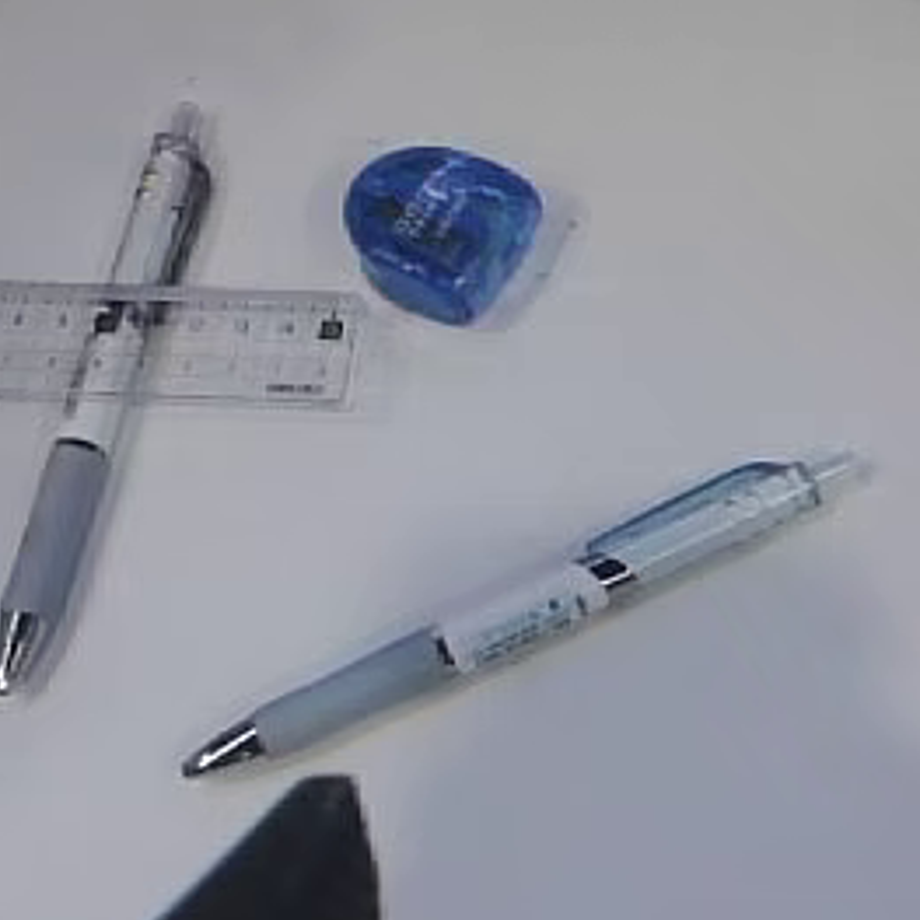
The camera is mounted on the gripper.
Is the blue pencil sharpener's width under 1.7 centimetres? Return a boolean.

False

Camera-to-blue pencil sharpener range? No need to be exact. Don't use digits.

Thirty-eight centimetres

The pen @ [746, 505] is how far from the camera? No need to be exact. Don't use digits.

Thirty-six centimetres

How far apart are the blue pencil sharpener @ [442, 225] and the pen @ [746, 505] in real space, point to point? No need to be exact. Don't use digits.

Ten centimetres

